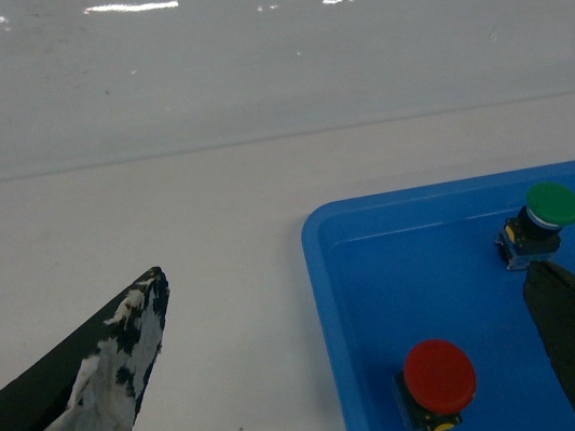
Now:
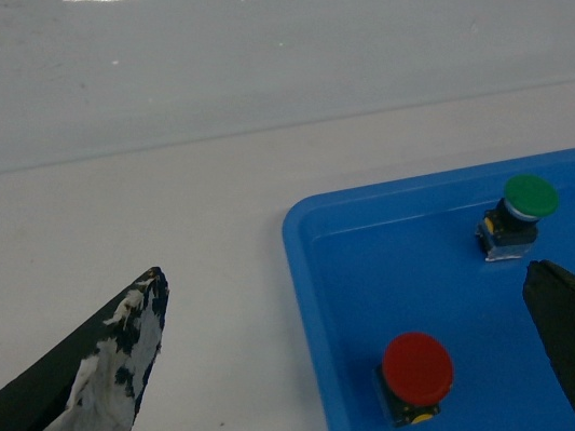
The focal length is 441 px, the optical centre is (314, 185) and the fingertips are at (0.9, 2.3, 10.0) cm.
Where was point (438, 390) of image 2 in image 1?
[461, 398]
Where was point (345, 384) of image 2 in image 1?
[365, 391]
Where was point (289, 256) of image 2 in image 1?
[309, 262]
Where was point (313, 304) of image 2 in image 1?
[333, 309]
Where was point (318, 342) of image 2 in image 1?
[338, 349]
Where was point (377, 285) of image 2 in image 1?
[397, 292]
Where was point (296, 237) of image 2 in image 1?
[315, 243]
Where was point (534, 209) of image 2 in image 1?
[557, 217]
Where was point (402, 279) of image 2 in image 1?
[423, 286]
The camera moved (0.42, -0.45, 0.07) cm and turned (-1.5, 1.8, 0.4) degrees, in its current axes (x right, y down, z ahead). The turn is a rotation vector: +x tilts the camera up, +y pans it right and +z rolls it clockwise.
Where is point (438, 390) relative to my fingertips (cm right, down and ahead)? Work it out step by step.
In image 1: (461, 398)
Lens distortion: small
With the camera's turn undone = (461, 398) rotated by (1.5, -1.8, -0.4) degrees = (446, 381)
Disparity in y = 381 − 390 = -9 px, too small to triangulate
Estimated depth ≈ 22.8 cm
Right of the camera = (x − centre x) × depth ÷ focal length = (438 − 314) × 22.8 ÷ 441 = 6.4 cm
Down from the camera = (y − centre y) × depth ÷ focal length = (390 − 185) × 22.8 ÷ 441 = 10.6 cm
From the fingertips = (right, down, depth) − fingertips = (6.4, 10.6, 22.8) − (0.9, 2.3, 10.0) = (5.5, 8.3, 12.8) cm
Is that point where the fingertips would close? no
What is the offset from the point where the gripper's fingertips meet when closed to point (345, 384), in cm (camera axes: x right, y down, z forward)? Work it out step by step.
In image 1: (365, 391)
Lens distortion: small
With the camera's turn undone = (365, 391) rotated by (1.5, -1.8, -0.4) degrees = (352, 376)
Disparity in y = 376 − 384 = -8 px, too small to triangulate
Estimated depth ≈ 29.4 cm
Right of the camera = (x − centre x) × depth ÷ focal length = (345 − 314) × 29.4 ÷ 441 = 2.1 cm
Down from the camera = (y − centre y) × depth ÷ focal length = (384 − 185) × 29.4 ÷ 441 = 13.3 cm
From the fingertips = (right, down, depth) − fingertips = (2.1, 13.3, 29.4) − (0.9, 2.3, 10.0) = (1.2, 11.0, 19.4) cm
Is that point where the fingertips would close? no
